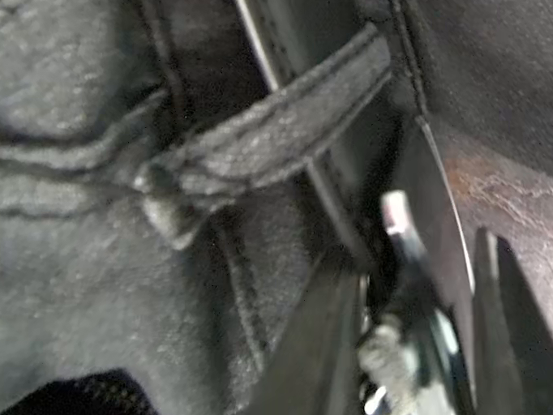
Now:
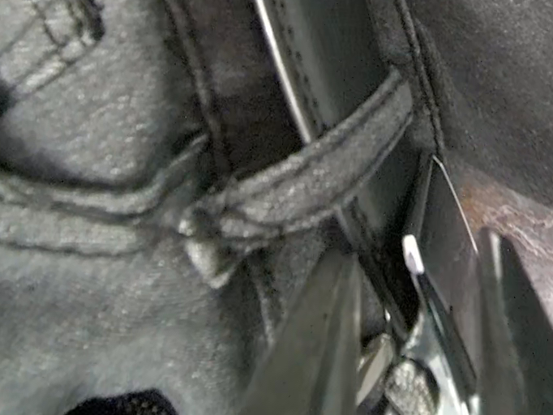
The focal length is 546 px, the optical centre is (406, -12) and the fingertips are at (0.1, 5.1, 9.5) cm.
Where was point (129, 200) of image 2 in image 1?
[76, 155]
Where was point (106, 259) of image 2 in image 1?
[55, 221]
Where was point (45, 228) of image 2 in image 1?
out of view
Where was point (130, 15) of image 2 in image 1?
out of view
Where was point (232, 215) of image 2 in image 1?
[193, 170]
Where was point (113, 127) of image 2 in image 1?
[59, 78]
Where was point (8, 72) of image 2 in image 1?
out of view
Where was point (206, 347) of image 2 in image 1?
[172, 318]
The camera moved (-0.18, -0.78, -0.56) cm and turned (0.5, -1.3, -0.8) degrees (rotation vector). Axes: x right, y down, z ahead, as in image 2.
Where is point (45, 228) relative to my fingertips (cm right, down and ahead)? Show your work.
In image 1: out of view, so can't triangulate
Estimated depth: about 8.8 cm
Right of the camera: about -5.8 cm
Down from the camera: about 3.6 cm
Offset = (right, down, depth) - fingertips = (-5.8, 3.6, 8.8) - (0.1, 5.1, 9.5) = (-5.9, -1.5, -0.7) cm
If I closed now, would that point be between the fingertips? no
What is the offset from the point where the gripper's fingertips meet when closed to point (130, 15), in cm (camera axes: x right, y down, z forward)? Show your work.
In image 1: out of view, so can't triangulate
Estimated depth: about 8.6 cm
Right of the camera = (x - centre x) * depth / focal length = (130 - 406) * 8.6 / 546 = -4.3 cm
Down from the camera = (y - centre y) * depth / focal length = (15 - (-12)) * 8.6 / 546 = 0.4 cm
Offset = (right, down, depth) - fingertips = (-4.3, 0.4, 8.6) - (0.1, 5.1, 9.5) = (-4.4, -4.7, -0.9) cm
If I closed now, would that point be between the fingertips? no
